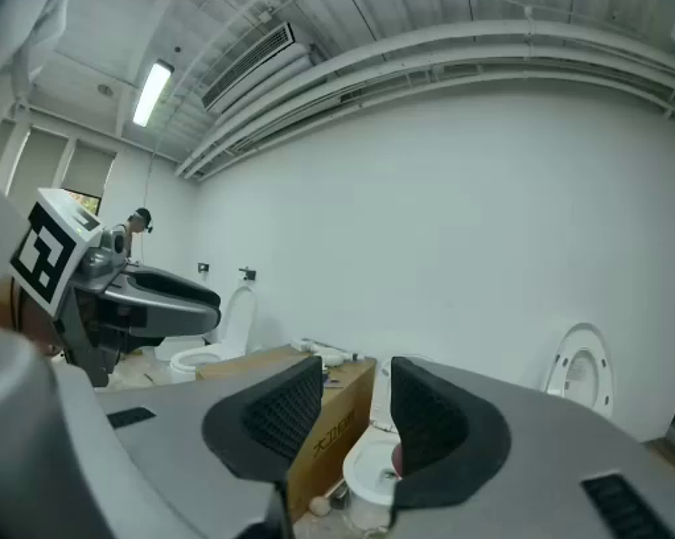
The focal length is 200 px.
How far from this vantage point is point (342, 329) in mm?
1336

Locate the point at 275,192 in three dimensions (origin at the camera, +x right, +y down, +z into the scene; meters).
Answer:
(-0.627, -0.766, 1.892)

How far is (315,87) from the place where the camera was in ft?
4.170

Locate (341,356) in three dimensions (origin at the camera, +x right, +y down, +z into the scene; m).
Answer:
(0.018, 0.509, 1.126)

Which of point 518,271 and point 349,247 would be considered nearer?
point 518,271

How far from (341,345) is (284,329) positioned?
55.5cm

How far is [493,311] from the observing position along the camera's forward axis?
86.6 cm

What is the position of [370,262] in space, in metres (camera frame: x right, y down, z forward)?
(0.213, -0.047, 1.276)

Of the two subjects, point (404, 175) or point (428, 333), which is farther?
point (404, 175)

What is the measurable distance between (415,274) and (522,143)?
108.4 cm

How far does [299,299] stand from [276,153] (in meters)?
1.598

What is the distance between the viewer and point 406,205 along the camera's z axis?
118.1cm

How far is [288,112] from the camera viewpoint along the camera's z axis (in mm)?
1620

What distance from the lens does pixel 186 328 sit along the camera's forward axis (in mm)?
154

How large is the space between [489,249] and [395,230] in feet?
1.846

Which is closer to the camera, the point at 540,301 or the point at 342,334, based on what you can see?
the point at 540,301

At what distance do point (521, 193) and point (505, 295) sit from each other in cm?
58.7

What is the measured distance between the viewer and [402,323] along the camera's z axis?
1128mm

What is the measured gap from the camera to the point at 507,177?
855 mm

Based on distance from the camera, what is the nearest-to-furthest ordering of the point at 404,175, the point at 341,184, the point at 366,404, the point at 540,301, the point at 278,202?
the point at 540,301
the point at 366,404
the point at 404,175
the point at 341,184
the point at 278,202

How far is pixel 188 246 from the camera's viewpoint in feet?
10.042

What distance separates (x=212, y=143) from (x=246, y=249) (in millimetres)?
1421

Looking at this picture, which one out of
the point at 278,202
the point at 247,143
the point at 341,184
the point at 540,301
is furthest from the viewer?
the point at 247,143
